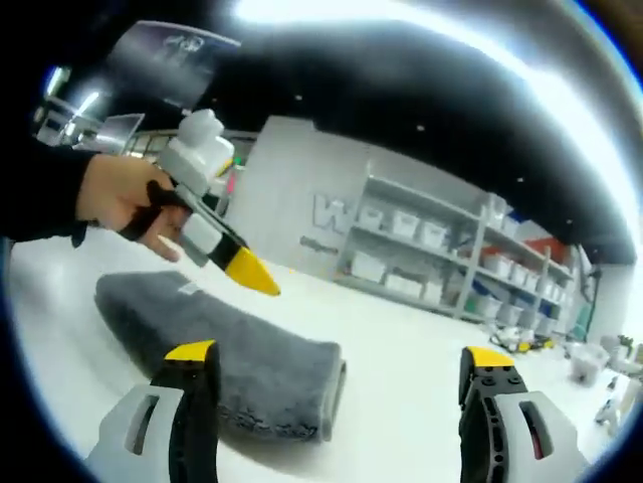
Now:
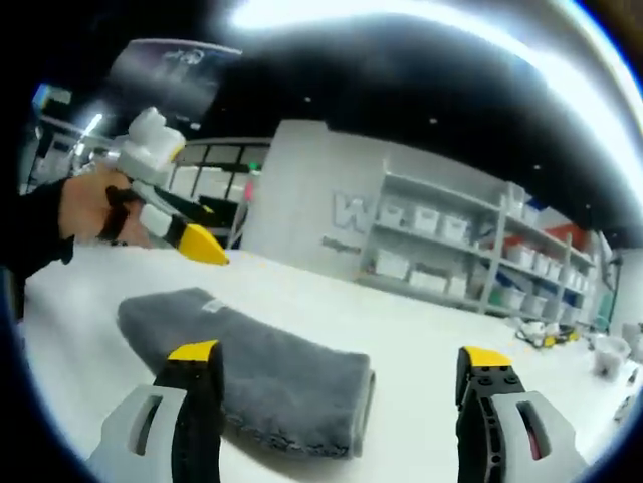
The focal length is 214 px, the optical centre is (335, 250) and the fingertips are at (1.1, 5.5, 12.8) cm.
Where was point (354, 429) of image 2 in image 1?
[323, 410]
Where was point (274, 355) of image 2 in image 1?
[247, 339]
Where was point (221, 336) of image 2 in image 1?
[196, 318]
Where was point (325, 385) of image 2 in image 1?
[296, 370]
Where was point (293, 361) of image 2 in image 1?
[266, 346]
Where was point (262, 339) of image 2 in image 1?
[235, 324]
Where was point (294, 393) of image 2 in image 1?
[265, 375]
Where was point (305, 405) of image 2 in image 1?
[275, 386]
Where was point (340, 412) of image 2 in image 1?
[310, 394]
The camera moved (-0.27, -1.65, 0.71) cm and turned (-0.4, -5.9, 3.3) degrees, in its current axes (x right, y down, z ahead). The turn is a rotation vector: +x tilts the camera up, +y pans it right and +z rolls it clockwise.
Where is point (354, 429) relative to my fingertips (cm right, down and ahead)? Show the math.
Same point in image 1: (323, 410)
Lens distortion: too large to triangulate
Estimated depth ≈ 11.1 cm
Right of the camera ≈ 1.3 cm
Down from the camera ≈ 12.6 cm
Offset = (right, down, depth) - fingertips = (1.3, 12.6, 11.1) - (1.1, 5.5, 12.8) = (0.2, 7.1, -1.7) cm
If I closed now, would that point be between the fingertips? no
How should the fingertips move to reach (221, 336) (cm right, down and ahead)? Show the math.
Same point in image 1: (196, 318)
Lens distortion: significant, but it mostly cancels in the depth
With the camera's turn undone = (196, 318) rotated by (0.4, 5.9, -3.3) degrees = (229, 319)
Disparity in y = 319 - 336 = -17 px
Pixels from centre = 319 - 250 = 69 px
Depth = (focal length × move down - pixels from centre × move ahead) / disparity = (214 × (-1.65) - 69 × 0.71) / (-17) = (-353.1 - 48.99) / (-17) = -402.09 / (-17) = 23.7 cm
Right of the camera ≈ -15.2 cm
Down from the camera ≈ 11.4 cm
Offset = (right, down, depth) - fingertips = (-15.2, 11.4, 23.7) - (1.1, 5.5, 12.8) = (-16.3, 5.9, 10.9) cm
If I closed now, would that point be between the fingertips? no
